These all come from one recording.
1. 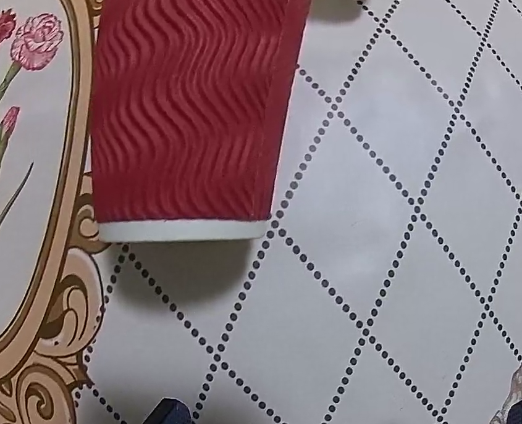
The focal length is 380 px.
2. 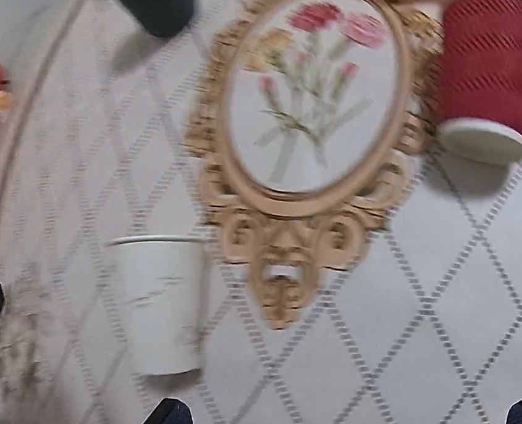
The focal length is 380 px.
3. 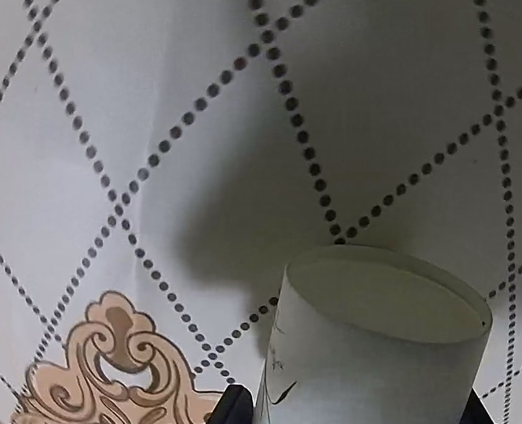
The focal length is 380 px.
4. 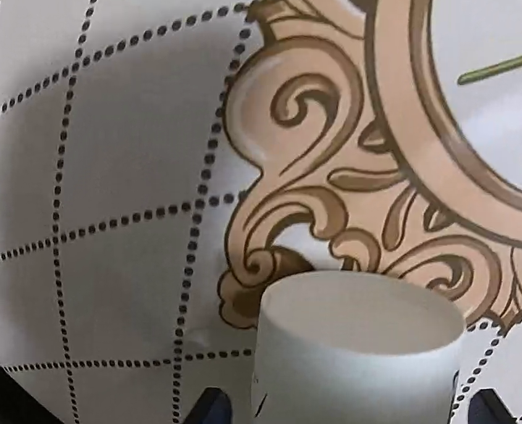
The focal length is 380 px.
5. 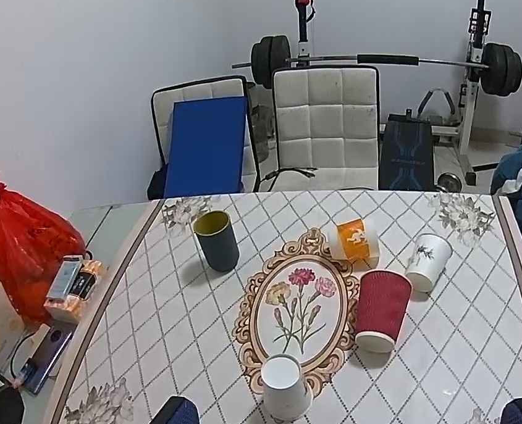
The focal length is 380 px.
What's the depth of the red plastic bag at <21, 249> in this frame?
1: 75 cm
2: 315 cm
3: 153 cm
1

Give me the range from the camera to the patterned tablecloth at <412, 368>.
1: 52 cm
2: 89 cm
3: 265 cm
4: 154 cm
1

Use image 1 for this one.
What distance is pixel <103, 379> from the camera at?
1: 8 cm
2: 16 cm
2

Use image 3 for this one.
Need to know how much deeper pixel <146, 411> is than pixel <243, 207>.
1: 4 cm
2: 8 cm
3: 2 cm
1

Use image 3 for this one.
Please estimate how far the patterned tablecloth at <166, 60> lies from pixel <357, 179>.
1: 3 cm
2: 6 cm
2

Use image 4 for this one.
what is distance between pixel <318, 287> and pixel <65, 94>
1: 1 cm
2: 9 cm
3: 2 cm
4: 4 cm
2

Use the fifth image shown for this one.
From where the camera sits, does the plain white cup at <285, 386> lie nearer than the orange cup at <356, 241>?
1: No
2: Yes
2

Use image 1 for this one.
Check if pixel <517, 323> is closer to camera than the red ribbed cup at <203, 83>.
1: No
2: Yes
1

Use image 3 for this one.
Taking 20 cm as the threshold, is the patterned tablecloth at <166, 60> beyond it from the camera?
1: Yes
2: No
2

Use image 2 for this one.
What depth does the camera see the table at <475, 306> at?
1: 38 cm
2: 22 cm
2

